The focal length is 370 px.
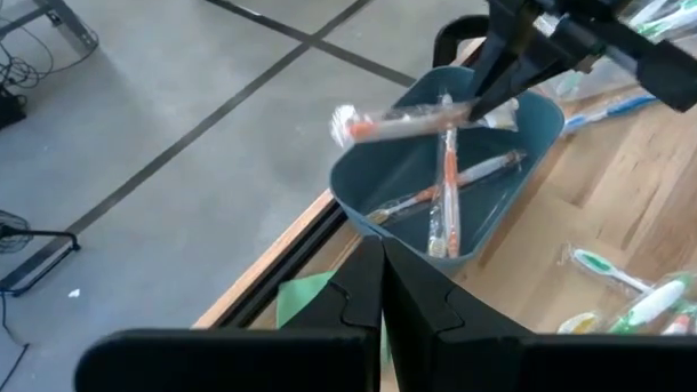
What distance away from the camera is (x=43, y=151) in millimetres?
1864

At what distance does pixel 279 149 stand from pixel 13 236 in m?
0.97

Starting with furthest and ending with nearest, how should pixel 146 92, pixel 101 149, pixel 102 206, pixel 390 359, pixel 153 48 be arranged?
pixel 153 48, pixel 146 92, pixel 101 149, pixel 102 206, pixel 390 359

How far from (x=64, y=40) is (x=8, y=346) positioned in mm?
2092

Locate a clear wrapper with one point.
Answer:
(419,120)

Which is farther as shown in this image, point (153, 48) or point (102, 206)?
point (153, 48)

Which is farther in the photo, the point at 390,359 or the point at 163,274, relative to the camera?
the point at 163,274

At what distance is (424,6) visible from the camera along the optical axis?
2108 mm

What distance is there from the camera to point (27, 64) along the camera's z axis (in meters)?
2.23

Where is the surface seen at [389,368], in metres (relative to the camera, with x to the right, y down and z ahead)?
(0.034, 0.144, 0.308)

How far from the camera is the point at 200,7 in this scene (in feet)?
8.17

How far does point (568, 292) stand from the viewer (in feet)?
1.05

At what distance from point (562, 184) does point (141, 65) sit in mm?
2451

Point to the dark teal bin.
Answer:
(357, 210)

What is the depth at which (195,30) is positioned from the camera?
7.630ft

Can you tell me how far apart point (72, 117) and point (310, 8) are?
149.1cm

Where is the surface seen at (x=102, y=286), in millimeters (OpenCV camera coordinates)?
(-915, 336, 1360)

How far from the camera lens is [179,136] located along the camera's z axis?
178.1 centimetres

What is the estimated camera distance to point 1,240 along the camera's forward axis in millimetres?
1221
